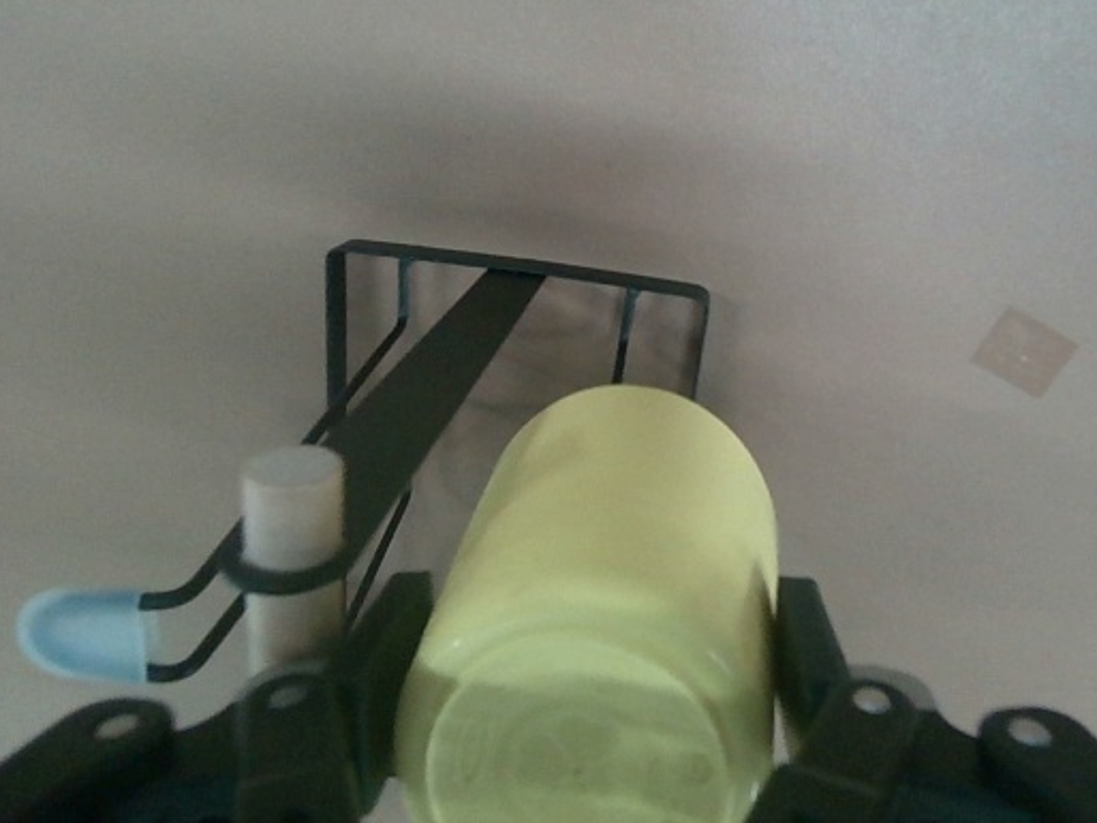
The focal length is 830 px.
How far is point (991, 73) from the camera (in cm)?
25.9
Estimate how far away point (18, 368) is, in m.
0.31
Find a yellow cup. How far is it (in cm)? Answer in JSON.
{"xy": [589, 685], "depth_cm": 11.2}
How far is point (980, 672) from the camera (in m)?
0.32
